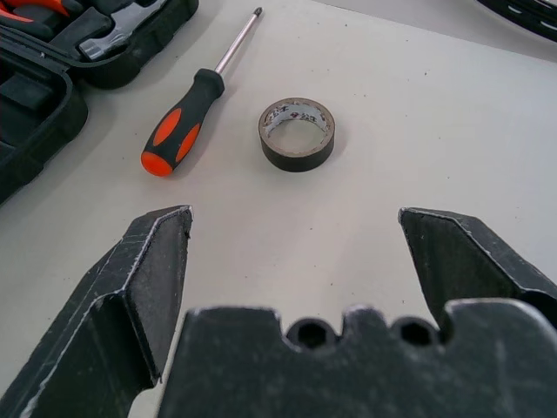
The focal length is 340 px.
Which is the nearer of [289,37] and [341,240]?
[341,240]

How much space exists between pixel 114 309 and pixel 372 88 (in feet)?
0.804

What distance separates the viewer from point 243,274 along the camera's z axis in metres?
0.202

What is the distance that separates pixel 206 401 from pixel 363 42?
0.297 metres

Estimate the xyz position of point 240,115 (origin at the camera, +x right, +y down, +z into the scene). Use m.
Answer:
(-0.026, -0.067, 0.257)

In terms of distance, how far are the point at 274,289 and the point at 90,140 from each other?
18.0 centimetres

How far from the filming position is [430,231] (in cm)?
8.8

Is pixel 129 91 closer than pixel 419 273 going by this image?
No

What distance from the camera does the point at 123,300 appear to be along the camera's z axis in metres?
0.058

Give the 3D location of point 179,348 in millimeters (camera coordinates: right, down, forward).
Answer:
(-13, 19, 46)

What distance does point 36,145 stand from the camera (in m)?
0.233

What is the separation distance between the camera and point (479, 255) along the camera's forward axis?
6.8 centimetres

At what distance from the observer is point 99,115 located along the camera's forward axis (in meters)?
0.269

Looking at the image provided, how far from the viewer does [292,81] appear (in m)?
0.267

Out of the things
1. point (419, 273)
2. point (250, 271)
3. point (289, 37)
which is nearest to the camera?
point (419, 273)

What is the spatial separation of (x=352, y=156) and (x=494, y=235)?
164 millimetres

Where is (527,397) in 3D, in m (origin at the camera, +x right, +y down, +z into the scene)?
(0.029, 0.022, 0.040)

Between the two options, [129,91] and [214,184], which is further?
[129,91]

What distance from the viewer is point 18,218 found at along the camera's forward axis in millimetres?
233

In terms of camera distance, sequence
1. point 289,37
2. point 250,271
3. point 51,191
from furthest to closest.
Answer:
point 289,37 → point 51,191 → point 250,271

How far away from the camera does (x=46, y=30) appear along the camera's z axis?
28.3 centimetres

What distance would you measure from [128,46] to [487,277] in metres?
0.289

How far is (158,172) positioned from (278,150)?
0.081m
